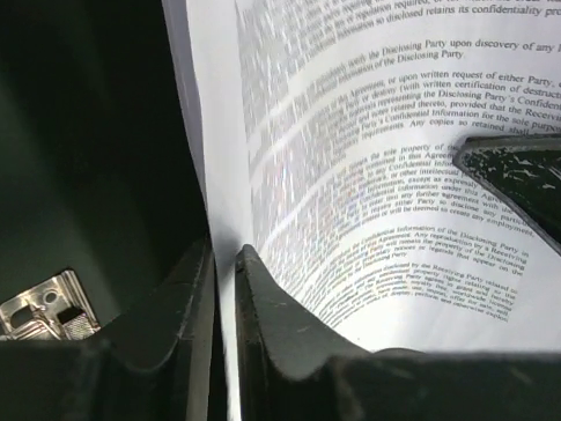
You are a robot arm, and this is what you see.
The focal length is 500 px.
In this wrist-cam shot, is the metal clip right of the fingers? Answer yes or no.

No

